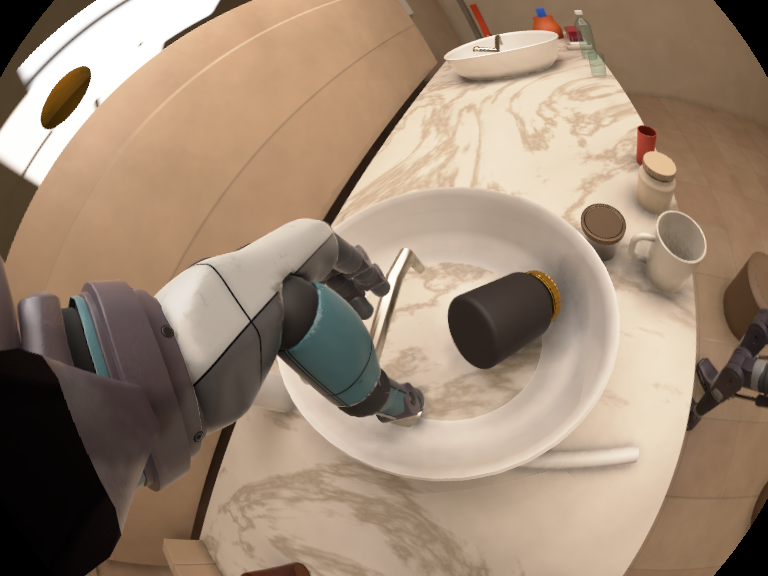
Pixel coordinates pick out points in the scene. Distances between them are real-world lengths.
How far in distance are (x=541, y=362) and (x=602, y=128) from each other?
23.26 inches

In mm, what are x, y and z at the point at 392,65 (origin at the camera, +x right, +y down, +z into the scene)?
(40, -1034, 921)

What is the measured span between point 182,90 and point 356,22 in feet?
2.68

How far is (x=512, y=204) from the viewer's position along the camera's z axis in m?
0.32

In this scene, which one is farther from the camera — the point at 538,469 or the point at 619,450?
the point at 538,469

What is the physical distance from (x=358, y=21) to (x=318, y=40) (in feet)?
1.01

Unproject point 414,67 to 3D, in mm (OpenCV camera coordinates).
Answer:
(160, -1158, 1041)

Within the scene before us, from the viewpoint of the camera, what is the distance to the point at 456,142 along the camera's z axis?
649 mm

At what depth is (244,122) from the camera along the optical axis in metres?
0.54

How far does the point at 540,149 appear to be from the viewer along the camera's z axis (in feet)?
1.57

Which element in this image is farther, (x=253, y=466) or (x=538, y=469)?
(x=253, y=466)

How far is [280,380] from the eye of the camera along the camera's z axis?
490 mm

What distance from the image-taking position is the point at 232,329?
6.7cm

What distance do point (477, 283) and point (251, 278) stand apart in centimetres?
39.5

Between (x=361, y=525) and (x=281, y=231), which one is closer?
(x=281, y=231)

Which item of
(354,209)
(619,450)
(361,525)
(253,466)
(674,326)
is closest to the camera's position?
(619,450)

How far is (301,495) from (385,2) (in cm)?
193.5

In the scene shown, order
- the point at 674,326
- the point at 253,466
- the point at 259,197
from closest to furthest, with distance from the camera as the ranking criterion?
the point at 674,326 → the point at 253,466 → the point at 259,197

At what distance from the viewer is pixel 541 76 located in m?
0.62

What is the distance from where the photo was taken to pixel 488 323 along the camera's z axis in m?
0.24

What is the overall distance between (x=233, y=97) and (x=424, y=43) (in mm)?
1281

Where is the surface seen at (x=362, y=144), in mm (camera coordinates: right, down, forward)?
(-80, -533, 880)

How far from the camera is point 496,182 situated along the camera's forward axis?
1.648 feet
